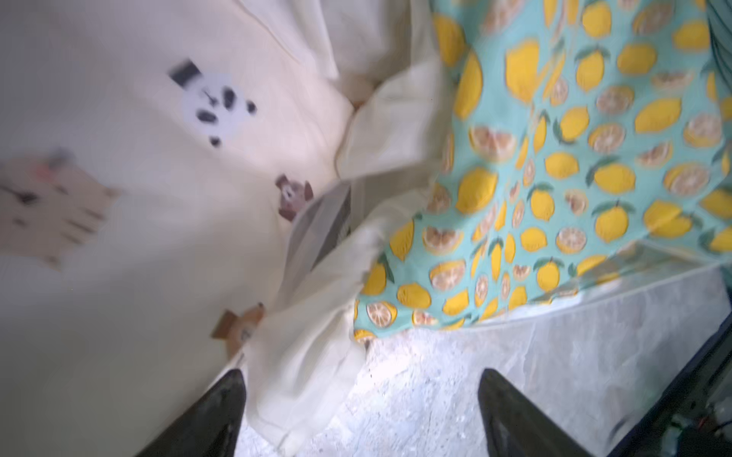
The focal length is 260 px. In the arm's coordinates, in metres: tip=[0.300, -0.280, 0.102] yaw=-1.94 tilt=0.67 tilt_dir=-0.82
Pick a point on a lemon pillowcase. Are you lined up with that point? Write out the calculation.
Lemon pillowcase: at (585, 160)
Going straight down, the gripper lands at: (319, 321)
Offset right in the image ≈ 0.165 m
Offset up in the image ≈ 0.103 m
Image right, in the arm's axes = (cos(yaw), sin(yaw)) = (cos(-1.94), sin(-1.94)) = (-0.361, -0.933)
Image up, in the arm's axes = (-sin(yaw), cos(yaw)) = (0.933, -0.361)
Move = offset right × image right + offset up × image up = 0.165 × (-0.361, -0.933) + 0.103 × (0.933, -0.361) = (0.037, -0.191) m
Goal = tip + move = (0.300, -0.280) + (0.037, -0.191) = (0.337, -0.471) m
Length of the move = √(0.037² + (-0.191)²) = 0.195 m
Lined up (within 0.02 m)? 0.195 ≥ 0.02, so no
